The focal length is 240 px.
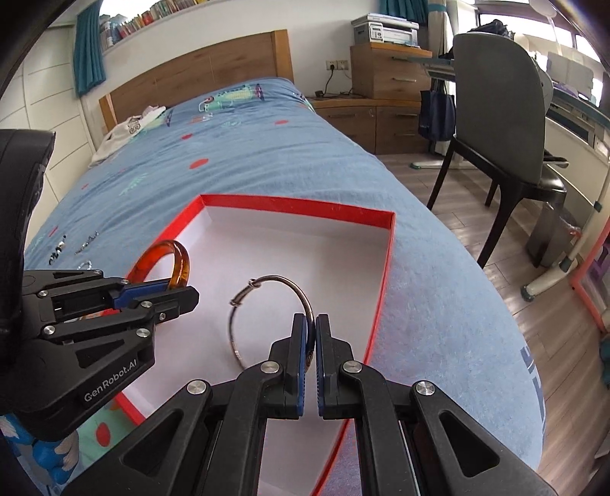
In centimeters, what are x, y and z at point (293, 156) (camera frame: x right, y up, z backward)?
(-2.8, 17.4, -36.8)

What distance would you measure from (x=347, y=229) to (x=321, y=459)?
0.602ft

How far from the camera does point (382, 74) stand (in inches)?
43.79

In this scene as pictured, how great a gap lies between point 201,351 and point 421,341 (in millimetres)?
160

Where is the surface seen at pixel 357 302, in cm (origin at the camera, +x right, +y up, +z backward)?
(3.4, -3.1, -16.9)

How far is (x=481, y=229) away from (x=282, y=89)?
4.270 feet

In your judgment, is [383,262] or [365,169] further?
[365,169]

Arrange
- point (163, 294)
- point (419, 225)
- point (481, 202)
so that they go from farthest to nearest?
point (481, 202) > point (419, 225) > point (163, 294)

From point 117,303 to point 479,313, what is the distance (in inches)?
10.13

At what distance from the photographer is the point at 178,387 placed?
13.6 centimetres

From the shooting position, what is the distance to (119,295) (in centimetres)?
10.9

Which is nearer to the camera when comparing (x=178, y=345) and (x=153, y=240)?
(x=178, y=345)

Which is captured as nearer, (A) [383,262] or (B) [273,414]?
(B) [273,414]

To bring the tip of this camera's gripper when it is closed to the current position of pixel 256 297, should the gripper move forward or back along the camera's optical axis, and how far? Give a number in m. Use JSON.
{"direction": "forward", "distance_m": 0.053}

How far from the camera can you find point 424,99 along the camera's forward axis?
1.07 meters

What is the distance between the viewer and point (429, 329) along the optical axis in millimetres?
147

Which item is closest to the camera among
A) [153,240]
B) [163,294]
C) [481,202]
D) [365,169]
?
[163,294]

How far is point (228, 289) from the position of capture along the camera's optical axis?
192mm

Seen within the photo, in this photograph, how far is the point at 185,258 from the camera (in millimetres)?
158

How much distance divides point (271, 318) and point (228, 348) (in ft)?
0.13

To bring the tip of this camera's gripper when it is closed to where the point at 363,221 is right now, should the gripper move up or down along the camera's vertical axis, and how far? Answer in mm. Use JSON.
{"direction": "up", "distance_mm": 71}

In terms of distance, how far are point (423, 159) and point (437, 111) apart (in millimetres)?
429

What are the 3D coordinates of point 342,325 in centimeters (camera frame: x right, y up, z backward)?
(2.2, -4.5, -15.8)

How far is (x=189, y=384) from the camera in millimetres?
64

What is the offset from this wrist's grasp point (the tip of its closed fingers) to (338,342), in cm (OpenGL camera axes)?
(1.1, 0.1, 3.3)

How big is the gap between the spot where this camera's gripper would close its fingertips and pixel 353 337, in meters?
0.04

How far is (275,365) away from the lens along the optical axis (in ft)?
0.25
